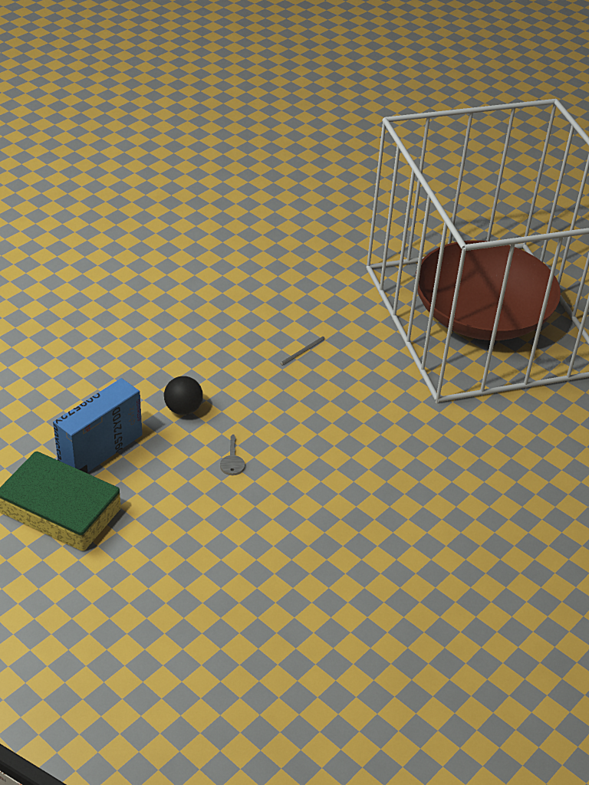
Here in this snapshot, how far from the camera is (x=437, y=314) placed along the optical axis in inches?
56.00

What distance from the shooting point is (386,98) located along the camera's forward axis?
1.859 metres

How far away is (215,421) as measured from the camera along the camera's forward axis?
4.387ft

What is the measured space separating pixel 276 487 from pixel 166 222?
0.484 meters

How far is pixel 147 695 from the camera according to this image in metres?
1.083

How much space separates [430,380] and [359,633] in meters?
0.359

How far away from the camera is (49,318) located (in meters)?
1.449

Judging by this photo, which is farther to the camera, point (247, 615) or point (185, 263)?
point (185, 263)

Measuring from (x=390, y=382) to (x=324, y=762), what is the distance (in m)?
0.488

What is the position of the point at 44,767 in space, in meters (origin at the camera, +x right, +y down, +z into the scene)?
(-0.210, 0.316, 1.028)

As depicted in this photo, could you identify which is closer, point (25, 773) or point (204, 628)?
point (25, 773)

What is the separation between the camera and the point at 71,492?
121.1 centimetres

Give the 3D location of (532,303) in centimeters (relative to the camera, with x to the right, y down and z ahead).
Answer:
(29.1, -10.9, 149.2)

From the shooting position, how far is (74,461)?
49.03 inches

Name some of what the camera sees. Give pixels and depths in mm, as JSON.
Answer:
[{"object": "bowl", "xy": [487, 290], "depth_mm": 1520}, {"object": "key", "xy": [232, 461], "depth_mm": 1290}]

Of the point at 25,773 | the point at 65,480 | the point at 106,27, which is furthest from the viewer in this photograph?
the point at 106,27

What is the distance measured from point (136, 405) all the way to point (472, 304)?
0.459 metres

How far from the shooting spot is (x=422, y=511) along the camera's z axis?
4.120 ft
